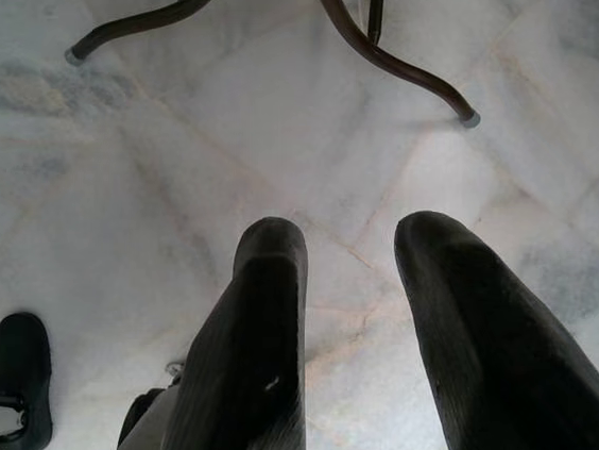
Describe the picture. Two dark gripper fingers point over a pale marble-like floor, with curved brown metal furniture legs at the top and a black shoe at the lower left.
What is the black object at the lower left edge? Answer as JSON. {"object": "shoe"}
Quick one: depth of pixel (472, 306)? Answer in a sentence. Pixel (472, 306) lies at roughly 6.4cm from the camera.
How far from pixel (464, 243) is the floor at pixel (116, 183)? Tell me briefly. Straight-line distance, the floor at pixel (116, 183) to pixel (464, 243): 62.8cm.
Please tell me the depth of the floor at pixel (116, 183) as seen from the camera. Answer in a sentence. The camera's distance to the floor at pixel (116, 183) comes out to 62.7cm.
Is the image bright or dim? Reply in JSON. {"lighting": "dim"}
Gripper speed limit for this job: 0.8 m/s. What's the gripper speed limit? 0.8 m/s
